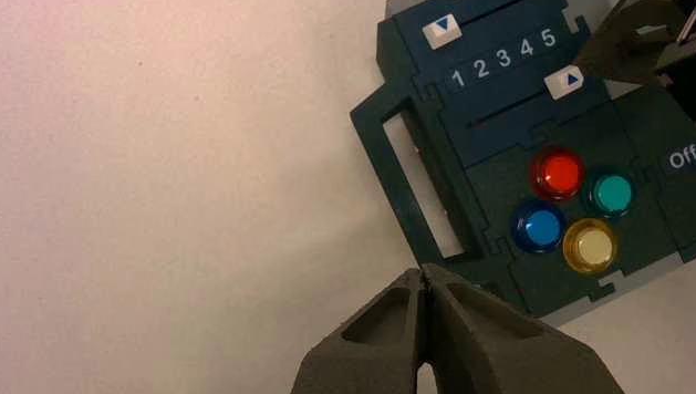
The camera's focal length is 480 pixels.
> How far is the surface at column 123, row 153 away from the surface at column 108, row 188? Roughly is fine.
Between the surface at column 123, row 153 and the surface at column 108, row 188, the distance is 3 centimetres.
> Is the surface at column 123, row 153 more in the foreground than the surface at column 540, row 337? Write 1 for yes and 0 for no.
0
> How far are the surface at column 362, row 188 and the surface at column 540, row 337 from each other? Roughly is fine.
Between the surface at column 362, row 188 and the surface at column 540, row 337, the distance is 29 centimetres.
